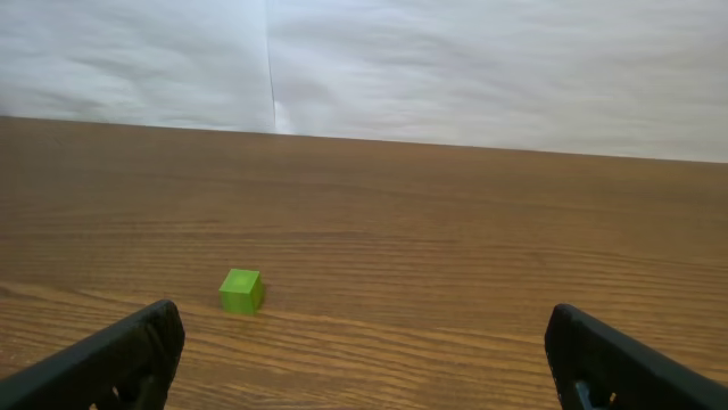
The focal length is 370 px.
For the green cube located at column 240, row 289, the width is 0.036m.
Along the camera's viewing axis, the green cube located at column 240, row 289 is 0.308m out.
